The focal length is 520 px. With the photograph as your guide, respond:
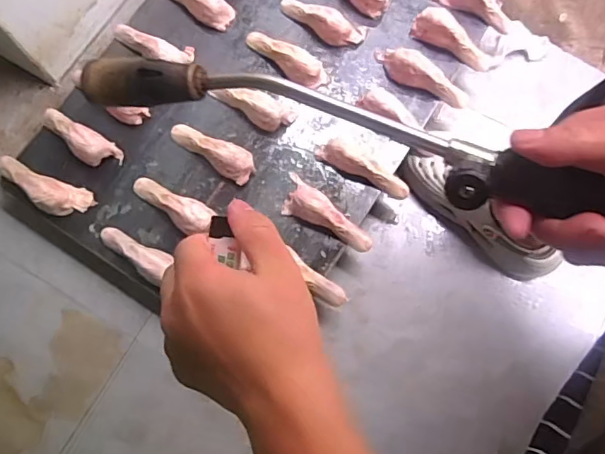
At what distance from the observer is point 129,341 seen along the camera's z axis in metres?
0.786

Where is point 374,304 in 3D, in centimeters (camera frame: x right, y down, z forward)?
(10.9, 11.7, 79.5)

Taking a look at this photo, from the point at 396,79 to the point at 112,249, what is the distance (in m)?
0.495

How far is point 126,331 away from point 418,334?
43.9 cm

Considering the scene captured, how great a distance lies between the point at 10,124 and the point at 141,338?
44.1cm

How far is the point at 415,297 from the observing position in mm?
800

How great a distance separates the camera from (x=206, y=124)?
31.79 inches

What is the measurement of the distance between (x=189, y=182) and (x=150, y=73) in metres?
0.488

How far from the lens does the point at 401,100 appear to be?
82.0cm

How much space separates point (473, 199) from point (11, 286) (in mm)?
753

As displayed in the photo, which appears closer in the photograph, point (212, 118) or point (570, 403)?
point (570, 403)

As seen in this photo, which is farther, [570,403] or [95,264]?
[95,264]

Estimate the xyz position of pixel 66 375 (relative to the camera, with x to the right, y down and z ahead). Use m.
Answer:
(-0.348, 0.219, 0.772)

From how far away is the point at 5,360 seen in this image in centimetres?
76.8

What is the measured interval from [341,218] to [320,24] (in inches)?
12.37

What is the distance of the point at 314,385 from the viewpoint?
0.268m

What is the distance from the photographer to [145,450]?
2.478ft

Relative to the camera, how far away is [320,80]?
2.618ft

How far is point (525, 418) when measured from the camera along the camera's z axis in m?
0.767

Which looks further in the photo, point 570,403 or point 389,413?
point 389,413

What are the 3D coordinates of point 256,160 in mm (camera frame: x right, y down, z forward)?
(-69, -99, 782)
